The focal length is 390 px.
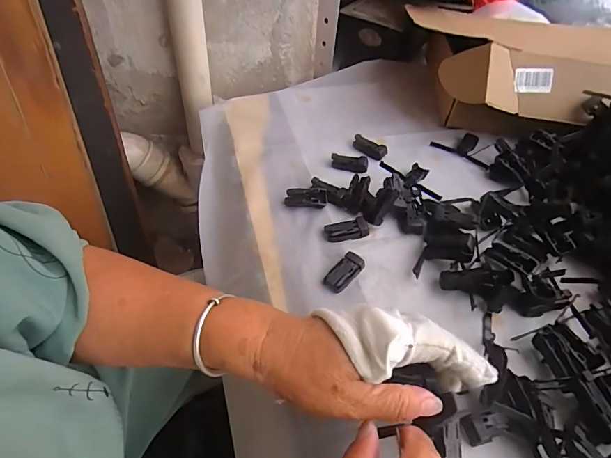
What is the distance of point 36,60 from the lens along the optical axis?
20.94 inches

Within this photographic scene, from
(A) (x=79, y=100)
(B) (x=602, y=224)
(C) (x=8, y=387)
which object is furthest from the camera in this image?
(A) (x=79, y=100)

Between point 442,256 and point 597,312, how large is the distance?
0.476 feet

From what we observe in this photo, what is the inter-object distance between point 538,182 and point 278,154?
0.320 m

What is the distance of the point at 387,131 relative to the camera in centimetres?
56.4

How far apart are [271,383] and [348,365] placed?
2.04 inches

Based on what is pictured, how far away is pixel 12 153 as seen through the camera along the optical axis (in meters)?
0.615

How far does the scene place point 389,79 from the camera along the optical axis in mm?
674

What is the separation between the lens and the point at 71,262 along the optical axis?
0.268 metres

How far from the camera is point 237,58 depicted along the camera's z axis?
65.7cm

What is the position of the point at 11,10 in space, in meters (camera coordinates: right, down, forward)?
(-0.366, -0.273, 0.489)

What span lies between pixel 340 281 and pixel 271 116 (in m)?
0.309

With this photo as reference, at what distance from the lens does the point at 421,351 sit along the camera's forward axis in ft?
0.804

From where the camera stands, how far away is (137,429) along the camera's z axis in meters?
0.398

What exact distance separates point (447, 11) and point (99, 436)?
0.790 metres

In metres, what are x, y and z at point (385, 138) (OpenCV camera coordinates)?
(0.111, -0.126, 0.544)

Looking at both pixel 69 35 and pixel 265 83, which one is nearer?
pixel 69 35

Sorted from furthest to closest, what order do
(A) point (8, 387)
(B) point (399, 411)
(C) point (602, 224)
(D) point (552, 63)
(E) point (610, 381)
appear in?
(D) point (552, 63), (C) point (602, 224), (E) point (610, 381), (B) point (399, 411), (A) point (8, 387)

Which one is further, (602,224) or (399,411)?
(602,224)

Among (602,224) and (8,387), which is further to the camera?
(602,224)

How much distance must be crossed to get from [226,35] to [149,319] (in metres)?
0.510

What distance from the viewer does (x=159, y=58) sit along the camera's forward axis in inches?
25.17

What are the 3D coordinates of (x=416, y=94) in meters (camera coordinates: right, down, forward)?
(0.185, -0.224, 0.652)
